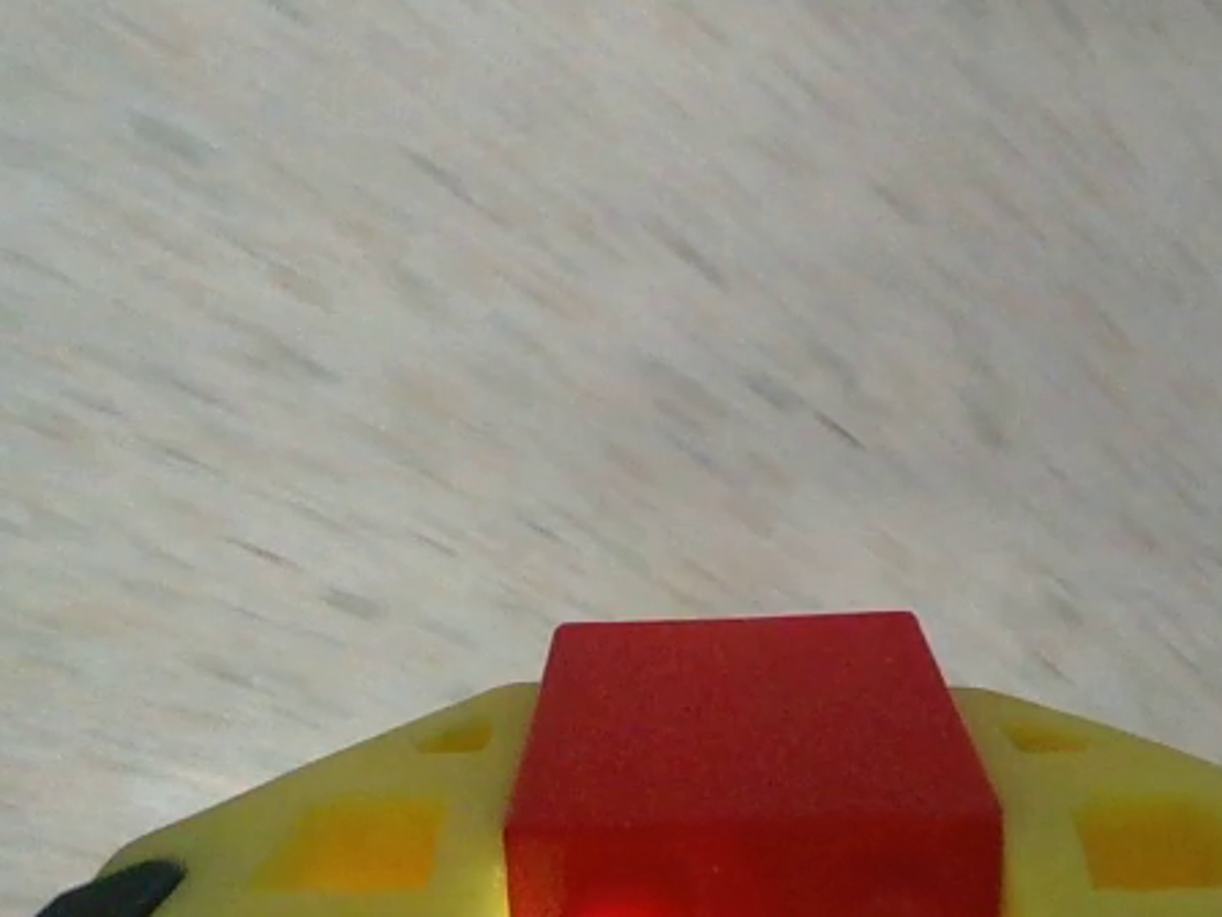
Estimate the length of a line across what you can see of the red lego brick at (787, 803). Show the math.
Physical size: about 3.1 cm
Opposite edges: (511, 803), (996, 803)
Apparent size = 996 - 511 = 485 px
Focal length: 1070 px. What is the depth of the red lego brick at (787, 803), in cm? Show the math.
Distance from the camera = focal length * physical size / apparent size = 1070 * 3.1 / 485 = 6.8 cm
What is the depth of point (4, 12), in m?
0.160
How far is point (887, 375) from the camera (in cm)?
15.8
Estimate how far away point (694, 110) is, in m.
0.157
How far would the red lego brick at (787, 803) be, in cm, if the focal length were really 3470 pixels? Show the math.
Distance from the camera = focal length * physical size / apparent size = 3470 * 3.1 / 485 = 22.2 cm
